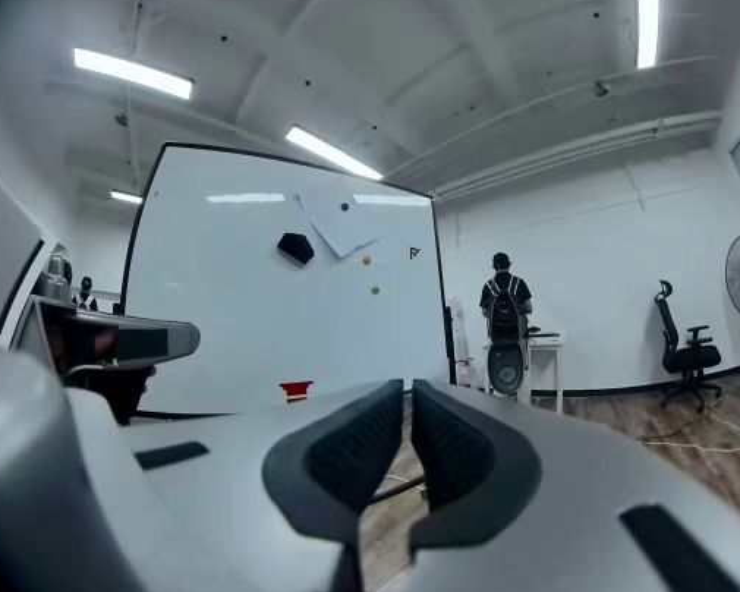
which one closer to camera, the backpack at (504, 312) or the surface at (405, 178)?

The backpack at (504, 312).

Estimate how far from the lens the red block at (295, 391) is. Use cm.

71.1 centimetres.

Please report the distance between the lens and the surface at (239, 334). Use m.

0.660 metres.

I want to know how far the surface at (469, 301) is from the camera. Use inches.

117.7 inches.

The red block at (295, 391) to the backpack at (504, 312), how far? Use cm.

180.8 centimetres.

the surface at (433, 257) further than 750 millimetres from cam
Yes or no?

Yes.

